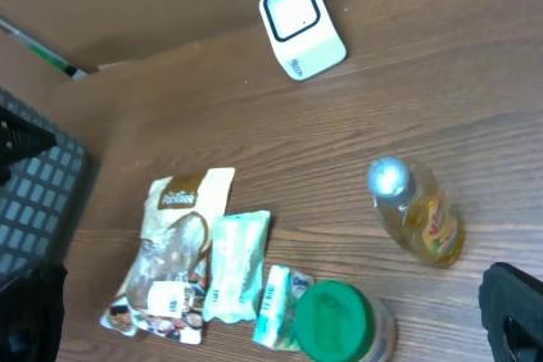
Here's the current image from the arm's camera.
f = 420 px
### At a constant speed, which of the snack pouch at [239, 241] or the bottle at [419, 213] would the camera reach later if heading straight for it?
the snack pouch

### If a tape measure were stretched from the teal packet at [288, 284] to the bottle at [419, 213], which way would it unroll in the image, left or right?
right

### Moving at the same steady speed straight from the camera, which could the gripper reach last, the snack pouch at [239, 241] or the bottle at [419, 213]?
the snack pouch

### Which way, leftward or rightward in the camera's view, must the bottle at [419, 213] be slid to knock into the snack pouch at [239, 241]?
leftward

